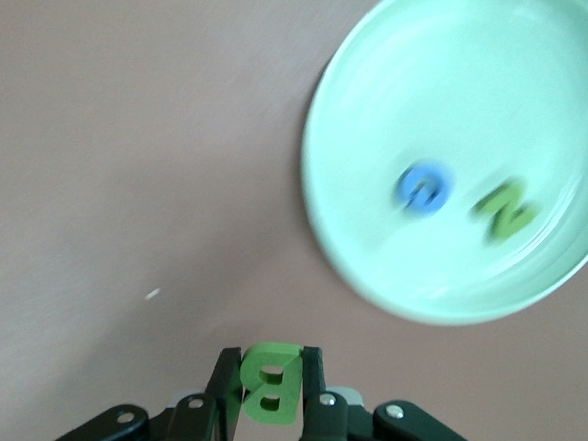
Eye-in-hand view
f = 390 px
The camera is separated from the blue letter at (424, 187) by 23.7 cm.
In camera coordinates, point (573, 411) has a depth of 29.2 cm.
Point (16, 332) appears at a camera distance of 23.8 cm.
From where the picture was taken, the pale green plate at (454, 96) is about 23.3 cm away.
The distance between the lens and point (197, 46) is 21.7 cm.
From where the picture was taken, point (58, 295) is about 23.6 cm away.
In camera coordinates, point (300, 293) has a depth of 25.1 cm.
